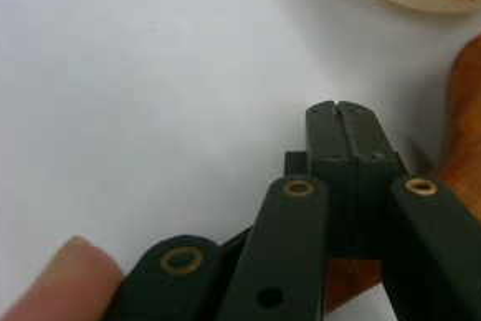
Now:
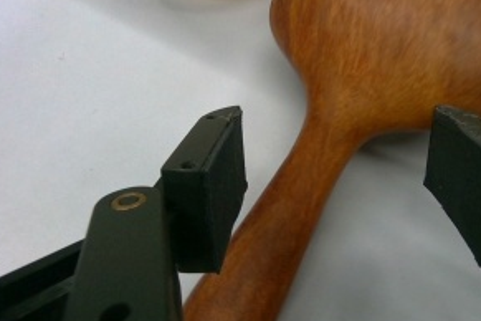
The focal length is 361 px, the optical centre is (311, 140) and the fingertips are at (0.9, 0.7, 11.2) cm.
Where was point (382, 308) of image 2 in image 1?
out of view
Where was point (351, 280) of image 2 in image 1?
out of view
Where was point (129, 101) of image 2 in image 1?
[201, 44]
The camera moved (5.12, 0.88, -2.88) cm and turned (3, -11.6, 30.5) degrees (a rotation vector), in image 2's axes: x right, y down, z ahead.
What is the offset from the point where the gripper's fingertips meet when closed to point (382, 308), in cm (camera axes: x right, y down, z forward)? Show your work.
Match in image 1: out of view, so can't triangulate
Depth by eye ≈ 12.0 cm
Right of the camera = (x − centre x) × depth ÷ focal length = (382 − 311) × 12.0 ÷ 361 = 2.4 cm
Down from the camera = (y − centre y) × depth ÷ focal length = (308 − 140) × 12.0 ÷ 361 = 5.6 cm
From the fingertips = (right, down, depth) − fingertips = (2.4, 5.6, 12.0) − (0.9, 0.7, 11.2) = (1.5, 4.9, 0.8) cm
Between the fingers? no
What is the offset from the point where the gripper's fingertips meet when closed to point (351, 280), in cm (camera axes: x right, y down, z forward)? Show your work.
Match in image 1: out of view, so can't triangulate
Depth by eye ≈ 12.4 cm
Right of the camera = (x − centre x) × depth ÷ focal length = (351 − 311) × 12.4 ÷ 361 = 1.4 cm
Down from the camera = (y − centre y) × depth ÷ focal length = (280 − 140) × 12.4 ÷ 361 = 4.8 cm
From the fingertips = (right, down, depth) − fingertips = (1.4, 4.8, 12.4) − (0.9, 0.7, 11.2) = (0.5, 4.1, 1.2) cm
Between the fingers? no
